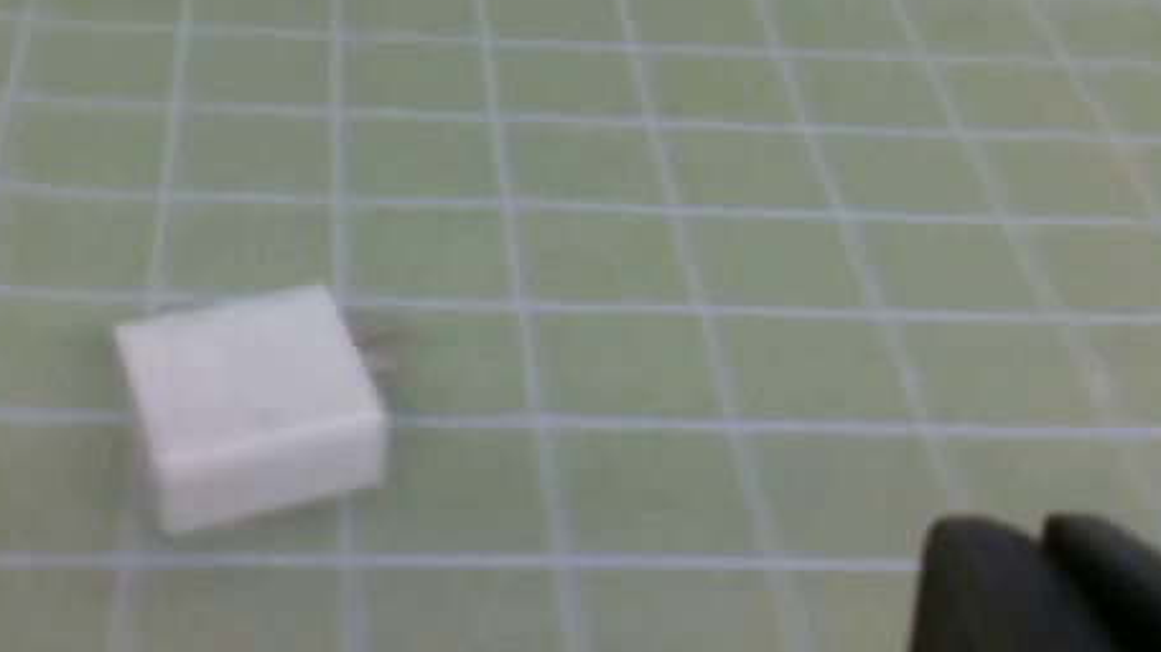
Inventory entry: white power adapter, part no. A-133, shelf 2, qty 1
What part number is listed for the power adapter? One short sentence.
The power adapter's part number is A-133.

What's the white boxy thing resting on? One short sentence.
The white boxy thing is resting on a green surface with a grid of pale lines.

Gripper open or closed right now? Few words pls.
Looks closed, or nearly so

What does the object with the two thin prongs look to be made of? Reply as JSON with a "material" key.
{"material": "plastic"}

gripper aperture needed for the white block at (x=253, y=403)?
45 mm

